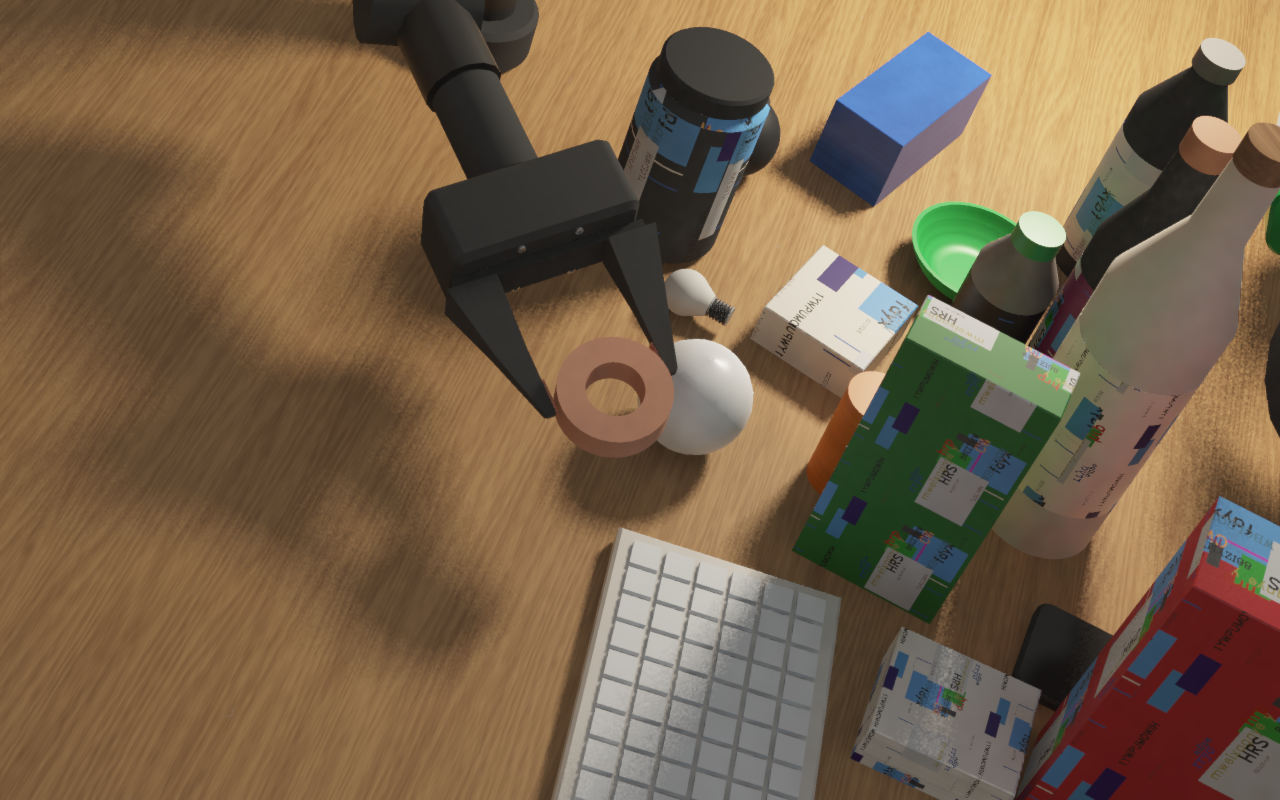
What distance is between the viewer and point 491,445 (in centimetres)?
116.4

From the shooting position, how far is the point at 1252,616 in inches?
36.70

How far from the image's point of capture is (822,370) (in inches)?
49.55

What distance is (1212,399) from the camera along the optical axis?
1.357 meters

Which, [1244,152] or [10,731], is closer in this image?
[10,731]

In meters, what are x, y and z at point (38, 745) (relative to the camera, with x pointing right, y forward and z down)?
(-0.283, 0.968, 0.162)

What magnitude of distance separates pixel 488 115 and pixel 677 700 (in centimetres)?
33.9

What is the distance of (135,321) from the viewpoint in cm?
115.3

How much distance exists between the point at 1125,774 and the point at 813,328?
349 millimetres

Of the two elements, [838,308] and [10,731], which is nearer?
[10,731]

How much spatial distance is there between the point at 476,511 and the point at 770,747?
0.208 meters

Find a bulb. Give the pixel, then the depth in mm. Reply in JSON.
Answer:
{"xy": [695, 297], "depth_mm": 1254}

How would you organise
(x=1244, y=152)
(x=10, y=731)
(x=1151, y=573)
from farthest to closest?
1. (x=1151, y=573)
2. (x=1244, y=152)
3. (x=10, y=731)

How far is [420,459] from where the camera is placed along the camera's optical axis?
1.143 metres

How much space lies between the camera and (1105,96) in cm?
155.2

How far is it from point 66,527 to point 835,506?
0.409 meters

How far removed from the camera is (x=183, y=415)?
44.05 inches

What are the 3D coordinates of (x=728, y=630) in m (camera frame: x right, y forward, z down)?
(0.047, 1.101, 0.123)
